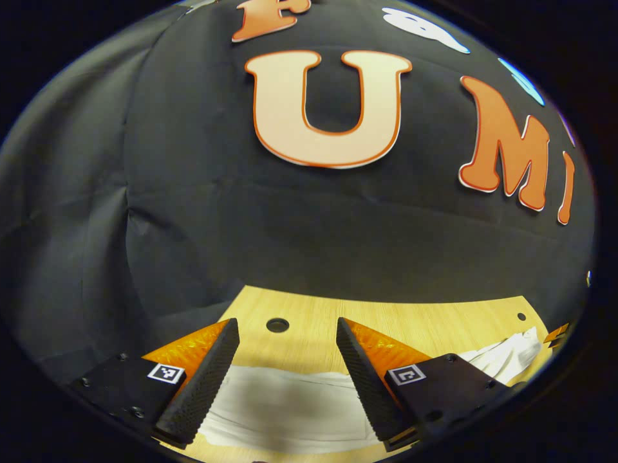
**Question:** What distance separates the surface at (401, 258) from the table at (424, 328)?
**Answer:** 245 mm

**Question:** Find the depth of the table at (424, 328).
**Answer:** 439 mm

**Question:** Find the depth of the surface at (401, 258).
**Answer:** 453 mm

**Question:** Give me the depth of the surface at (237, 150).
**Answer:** 387 mm

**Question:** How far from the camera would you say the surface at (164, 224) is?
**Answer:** 428 mm

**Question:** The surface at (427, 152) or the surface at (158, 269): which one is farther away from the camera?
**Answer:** The surface at (158, 269)

